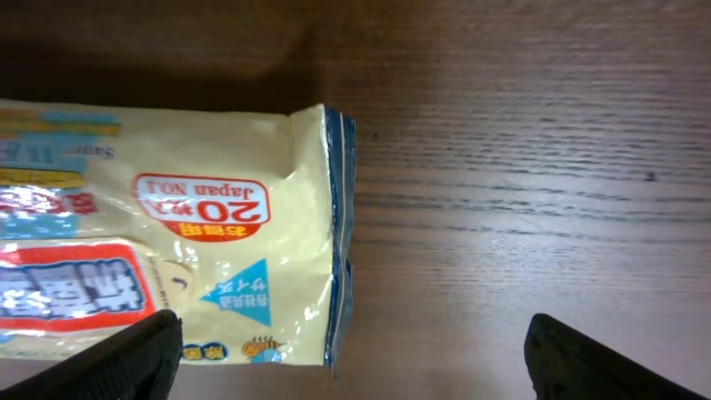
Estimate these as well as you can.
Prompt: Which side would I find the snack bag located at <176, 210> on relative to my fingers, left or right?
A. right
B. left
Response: B

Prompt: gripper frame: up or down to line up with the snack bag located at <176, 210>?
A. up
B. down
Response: A

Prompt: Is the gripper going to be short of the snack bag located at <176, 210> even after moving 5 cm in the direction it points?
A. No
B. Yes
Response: A

